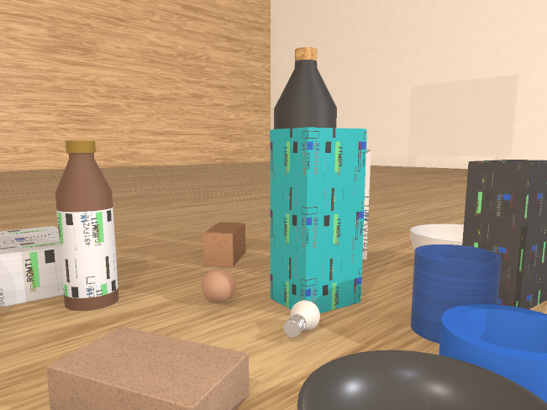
Of the spot at (333, 236) and the bulb @ (302, 318), the camera is farther from the spot at (333, 236).
The box @ (516, 223) has a depth from the camera of 0.44 metres.
Of the pair the spot at (397, 239) and the spot at (300, 162), the one farther out is the spot at (397, 239).
A string stretched from the box @ (516, 223) to the bulb @ (302, 318) would measure 0.24 metres.
The spot at (17, 241) appears at a camera distance of 0.54 metres.
Along the camera's viewing axis, the spot at (79, 230) is 0.46 metres out.
The spot at (162, 187) is at a depth of 1.89 metres.
Relative to the camera, the spot at (48, 363) sits at a depth of 0.36 metres.
